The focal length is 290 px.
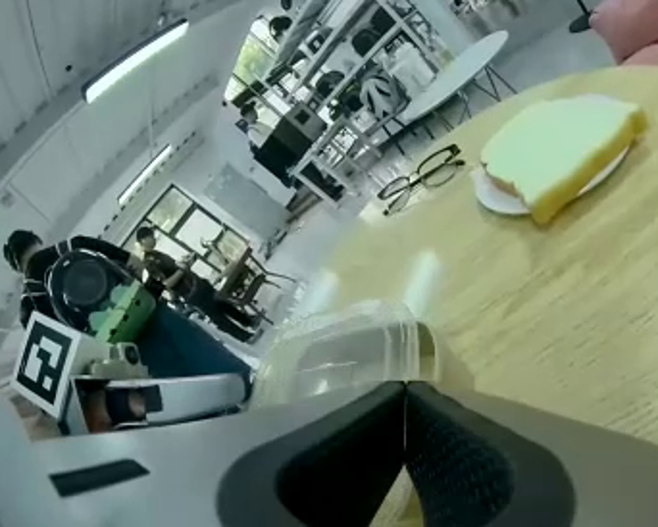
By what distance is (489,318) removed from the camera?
16.9 cm

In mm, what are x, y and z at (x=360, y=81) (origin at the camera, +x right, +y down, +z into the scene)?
(284, -2111, 3018)

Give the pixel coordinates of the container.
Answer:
[337, 349]

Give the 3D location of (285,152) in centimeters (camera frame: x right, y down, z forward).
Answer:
(-56.0, -132.5, 345.2)

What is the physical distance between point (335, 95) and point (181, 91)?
2.567 meters

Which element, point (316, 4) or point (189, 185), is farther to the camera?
point (189, 185)

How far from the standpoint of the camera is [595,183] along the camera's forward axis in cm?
12.9

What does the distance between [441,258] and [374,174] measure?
3.287m

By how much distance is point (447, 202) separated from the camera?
0.969 ft

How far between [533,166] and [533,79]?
92.51 inches

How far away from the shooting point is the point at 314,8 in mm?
2579

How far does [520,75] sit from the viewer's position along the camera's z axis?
5.776ft

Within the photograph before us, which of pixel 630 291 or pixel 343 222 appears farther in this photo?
pixel 343 222

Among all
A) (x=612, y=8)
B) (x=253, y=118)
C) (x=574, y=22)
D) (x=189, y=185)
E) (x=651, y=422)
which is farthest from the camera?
(x=189, y=185)

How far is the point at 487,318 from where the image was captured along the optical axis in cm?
17.0

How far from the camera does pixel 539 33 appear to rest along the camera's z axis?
1790mm

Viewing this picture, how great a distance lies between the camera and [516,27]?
74.37 inches

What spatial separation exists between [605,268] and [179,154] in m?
5.900
